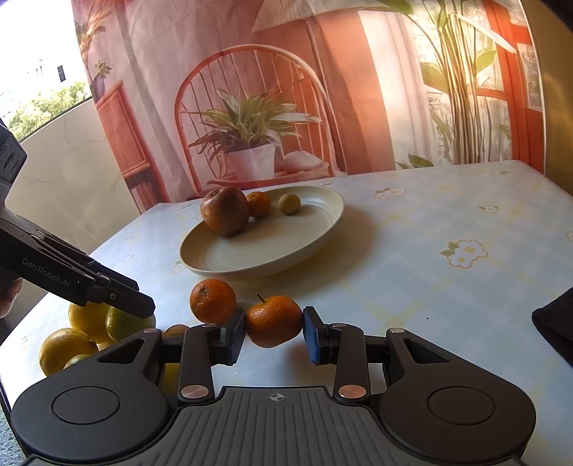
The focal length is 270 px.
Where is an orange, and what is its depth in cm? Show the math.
Location: (211, 300)
Edge pixels: (189, 302), (236, 302)
Apparent size = 236 - 189 = 47 px
True size ~ 3.7 cm
Distance = focal length * true size / apparent size = 270 * 3.7 / 47 = 21.3 cm
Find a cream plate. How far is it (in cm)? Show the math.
Location: (273, 243)
Edge pixels: (192, 270), (342, 198)
Apparent size = sqrt((342 - 192)**2 + (270 - 198)**2) = 166 px
True size ~ 18.1 cm
Distance = focal length * true size / apparent size = 270 * 18.1 / 166 = 29.4 cm
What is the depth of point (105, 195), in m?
0.950
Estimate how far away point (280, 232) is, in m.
0.312
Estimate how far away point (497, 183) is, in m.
0.268
